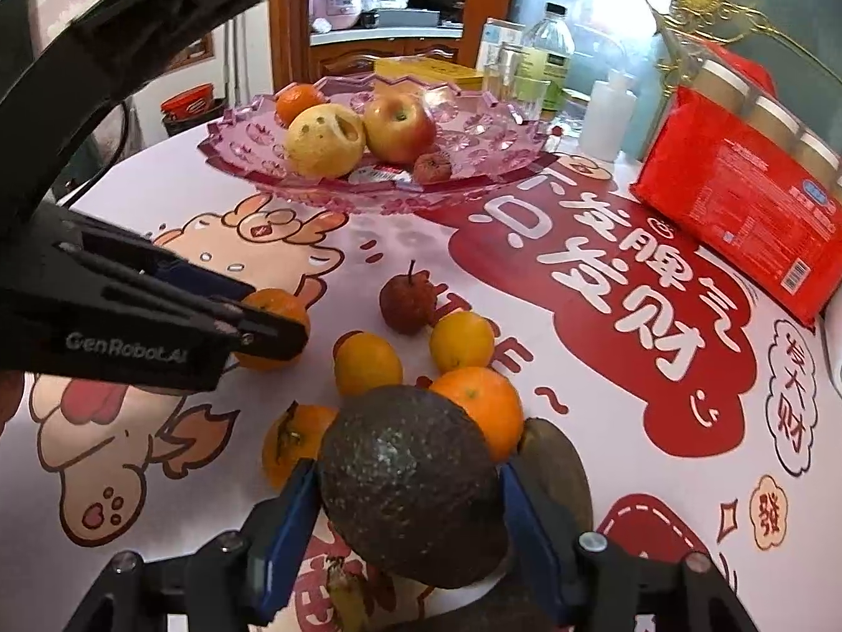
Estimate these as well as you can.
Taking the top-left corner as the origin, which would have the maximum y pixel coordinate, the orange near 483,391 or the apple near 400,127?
The orange.
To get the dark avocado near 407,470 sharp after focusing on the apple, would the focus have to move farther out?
No.
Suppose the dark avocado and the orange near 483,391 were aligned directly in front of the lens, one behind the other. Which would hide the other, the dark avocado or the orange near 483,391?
The dark avocado.
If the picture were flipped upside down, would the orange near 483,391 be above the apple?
Yes.
